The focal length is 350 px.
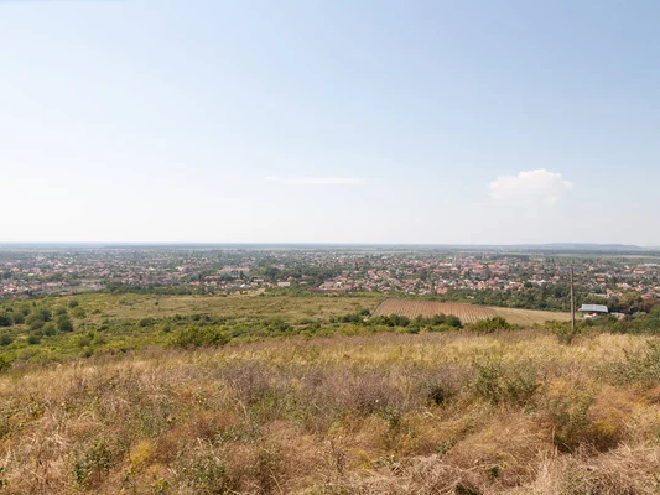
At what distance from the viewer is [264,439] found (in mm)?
4435

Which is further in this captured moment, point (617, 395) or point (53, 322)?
point (53, 322)

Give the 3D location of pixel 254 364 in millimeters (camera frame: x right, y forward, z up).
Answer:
(-1780, 8130, -2763)

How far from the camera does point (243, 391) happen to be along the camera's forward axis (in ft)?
20.2

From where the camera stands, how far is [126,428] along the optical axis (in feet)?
15.3

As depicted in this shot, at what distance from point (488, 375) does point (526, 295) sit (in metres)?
60.4

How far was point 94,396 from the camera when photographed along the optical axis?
605cm

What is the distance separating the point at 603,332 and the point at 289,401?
632 inches

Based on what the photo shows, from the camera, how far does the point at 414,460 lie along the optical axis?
4.04 m

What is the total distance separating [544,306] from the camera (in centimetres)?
4969

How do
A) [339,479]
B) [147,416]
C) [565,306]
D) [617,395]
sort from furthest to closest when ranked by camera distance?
1. [565,306]
2. [617,395]
3. [147,416]
4. [339,479]

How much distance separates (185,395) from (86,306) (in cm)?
5275

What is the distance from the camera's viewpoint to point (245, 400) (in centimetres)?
590

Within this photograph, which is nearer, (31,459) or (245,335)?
(31,459)

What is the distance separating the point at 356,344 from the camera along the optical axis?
13.0 meters

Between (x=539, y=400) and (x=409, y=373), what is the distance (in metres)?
2.44

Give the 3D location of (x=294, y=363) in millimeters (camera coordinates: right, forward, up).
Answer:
(-957, 9171, -3073)

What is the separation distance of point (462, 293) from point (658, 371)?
60.1 metres

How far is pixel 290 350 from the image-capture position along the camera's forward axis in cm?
1129

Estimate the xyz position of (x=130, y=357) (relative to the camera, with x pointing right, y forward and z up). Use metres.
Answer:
(-6.30, 10.81, -3.48)

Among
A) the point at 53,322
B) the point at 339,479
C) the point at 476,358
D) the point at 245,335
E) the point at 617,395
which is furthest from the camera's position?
the point at 53,322

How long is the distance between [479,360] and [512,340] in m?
6.82

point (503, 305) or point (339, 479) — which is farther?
point (503, 305)
